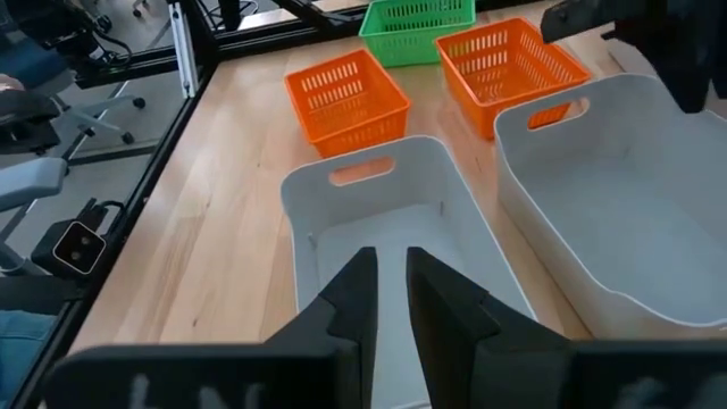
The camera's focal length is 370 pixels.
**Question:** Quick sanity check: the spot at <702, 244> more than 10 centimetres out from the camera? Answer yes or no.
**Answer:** Yes.

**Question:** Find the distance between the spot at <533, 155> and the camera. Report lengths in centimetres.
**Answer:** 35.6 centimetres.

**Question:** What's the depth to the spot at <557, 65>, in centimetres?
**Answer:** 40.2 centimetres.

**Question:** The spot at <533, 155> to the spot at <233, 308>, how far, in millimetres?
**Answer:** 316 millimetres.

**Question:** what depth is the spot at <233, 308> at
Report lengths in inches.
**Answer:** 12.9 inches.

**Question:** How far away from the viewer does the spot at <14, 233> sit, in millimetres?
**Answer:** 1710 millimetres.

